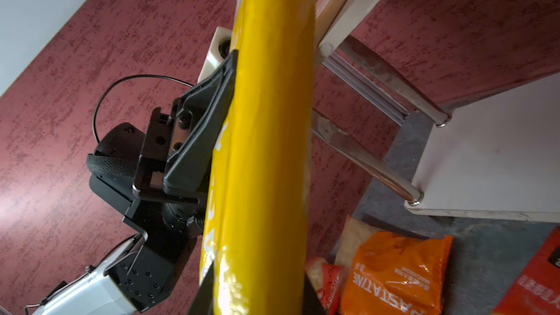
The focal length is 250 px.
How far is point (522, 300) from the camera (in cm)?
26.5
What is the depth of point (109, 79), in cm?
71.3
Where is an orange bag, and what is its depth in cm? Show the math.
Location: (392, 292)
Edges: (346, 285), (440, 300)
Span in pixels = sqrt((440 - 346)^2 + (300 - 285)^2) = 95 px
True span ≈ 14.0 cm
Distance = focal length * true span / span in pixels = 250 * 14.0 / 95 = 36.8 cm
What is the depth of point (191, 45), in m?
0.752
